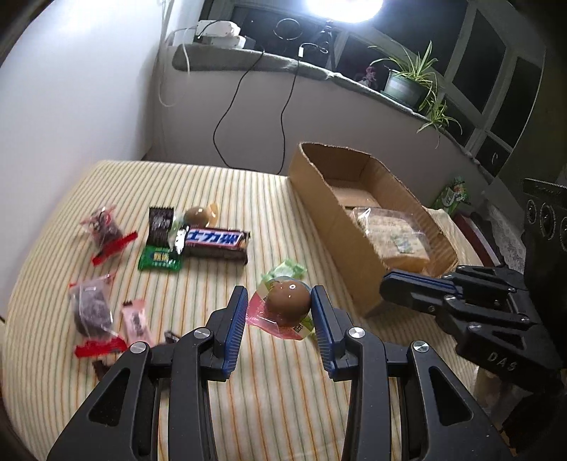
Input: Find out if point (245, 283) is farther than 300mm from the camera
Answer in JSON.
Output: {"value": false}
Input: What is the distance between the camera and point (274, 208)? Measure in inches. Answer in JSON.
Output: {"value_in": 11.2}
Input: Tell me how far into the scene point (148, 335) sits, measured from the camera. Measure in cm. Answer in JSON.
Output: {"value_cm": 13.6}
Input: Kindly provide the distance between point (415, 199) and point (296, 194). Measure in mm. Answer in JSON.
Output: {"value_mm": 196}
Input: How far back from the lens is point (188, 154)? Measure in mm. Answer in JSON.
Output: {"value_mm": 587}
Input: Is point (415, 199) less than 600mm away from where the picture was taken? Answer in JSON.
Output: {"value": true}
